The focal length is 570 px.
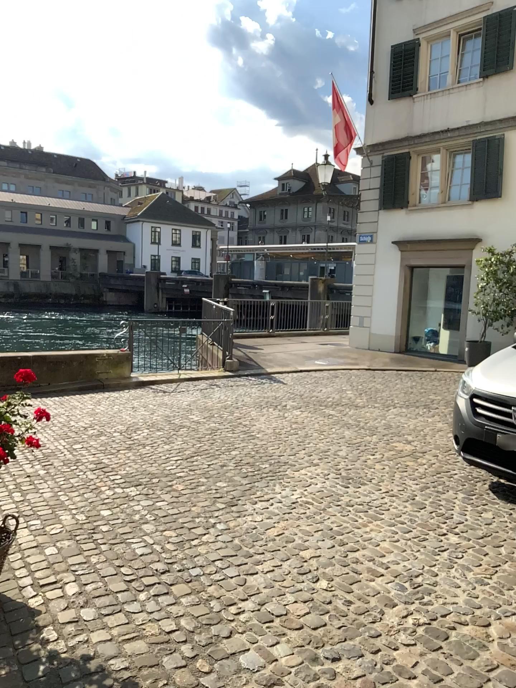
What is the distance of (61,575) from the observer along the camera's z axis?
2.97m

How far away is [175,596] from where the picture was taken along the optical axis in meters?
2.76

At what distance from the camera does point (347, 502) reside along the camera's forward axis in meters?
4.04

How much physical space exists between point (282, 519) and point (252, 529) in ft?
0.85

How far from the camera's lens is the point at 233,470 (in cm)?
475

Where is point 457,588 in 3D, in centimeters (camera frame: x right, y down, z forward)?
(100, 125, 290)

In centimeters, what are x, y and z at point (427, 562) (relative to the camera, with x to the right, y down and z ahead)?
(93, 121, 317)

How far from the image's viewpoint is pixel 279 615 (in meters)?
2.62

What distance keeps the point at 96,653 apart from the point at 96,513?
1587 mm

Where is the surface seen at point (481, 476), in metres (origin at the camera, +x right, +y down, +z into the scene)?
(1.80, 1.08, 4.66)

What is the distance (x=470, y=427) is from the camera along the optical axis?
457 cm

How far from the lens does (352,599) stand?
2760 millimetres

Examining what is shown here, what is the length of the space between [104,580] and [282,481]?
1.84 metres

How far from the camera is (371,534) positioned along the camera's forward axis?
3512 millimetres

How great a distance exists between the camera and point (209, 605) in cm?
270
